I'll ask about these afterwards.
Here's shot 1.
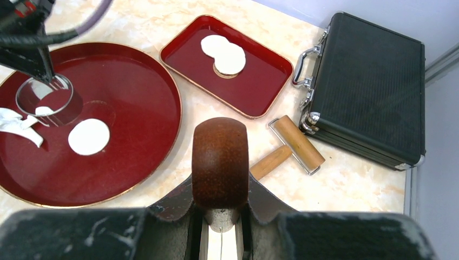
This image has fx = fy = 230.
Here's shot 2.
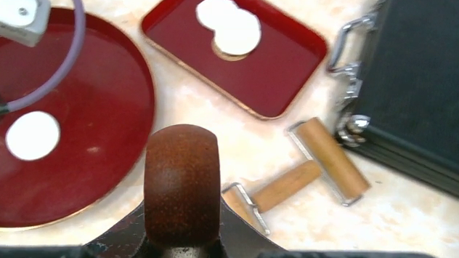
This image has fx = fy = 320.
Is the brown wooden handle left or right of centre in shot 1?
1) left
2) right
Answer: 2)
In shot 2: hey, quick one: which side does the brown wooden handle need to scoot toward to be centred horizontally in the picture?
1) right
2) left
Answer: 2)
